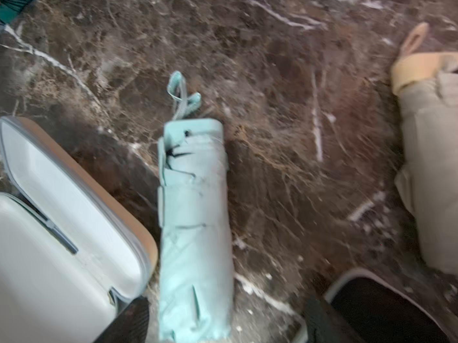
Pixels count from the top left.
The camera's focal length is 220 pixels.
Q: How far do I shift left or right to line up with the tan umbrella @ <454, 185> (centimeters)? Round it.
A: 16 centimetres to the right
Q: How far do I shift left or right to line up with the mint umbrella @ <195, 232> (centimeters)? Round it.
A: 2 centimetres to the left
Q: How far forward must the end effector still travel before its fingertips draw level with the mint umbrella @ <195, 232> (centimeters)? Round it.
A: approximately 7 centimetres
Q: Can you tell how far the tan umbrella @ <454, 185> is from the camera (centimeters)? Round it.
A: approximately 15 centimetres
